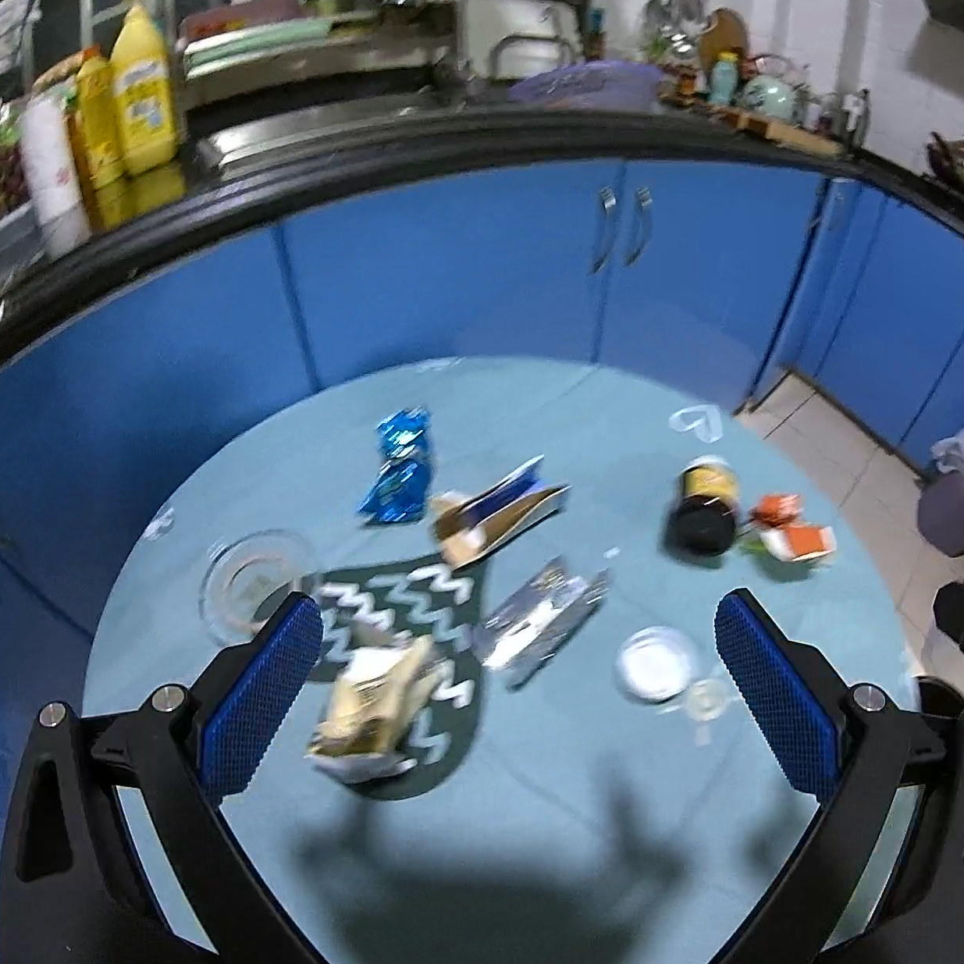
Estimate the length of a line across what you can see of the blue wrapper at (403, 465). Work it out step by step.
Actual span ≈ 3.4 cm
Endpoints: (381, 461), (431, 472)
Span in pixels = √((431 - 381)² + (472 - 461)²) = 51 px
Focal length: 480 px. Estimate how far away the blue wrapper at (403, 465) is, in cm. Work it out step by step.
Distance from the camera = focal length · actual span / span in pixels = 480 · 3.4 / 51 = 32.0 cm
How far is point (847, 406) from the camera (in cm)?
131.2
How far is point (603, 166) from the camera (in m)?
0.437
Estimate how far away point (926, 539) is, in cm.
101.0
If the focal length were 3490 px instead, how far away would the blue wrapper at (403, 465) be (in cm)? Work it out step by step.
Distance from the camera = focal length · actual span / span in pixels = 3490 · 3.4 / 51 = 232.7 cm
